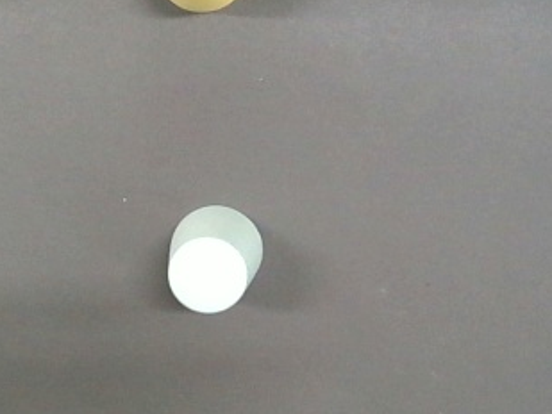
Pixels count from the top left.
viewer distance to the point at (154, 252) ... 57.6 cm
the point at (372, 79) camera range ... 55.7 cm
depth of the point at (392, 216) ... 57.4 cm
